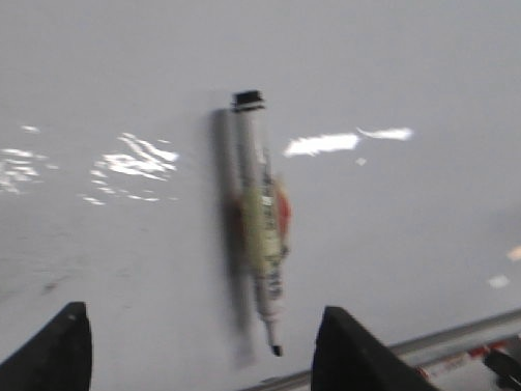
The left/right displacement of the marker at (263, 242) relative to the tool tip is 0.030 m to the right.
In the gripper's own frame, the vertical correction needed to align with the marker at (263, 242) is 0.038 m down.
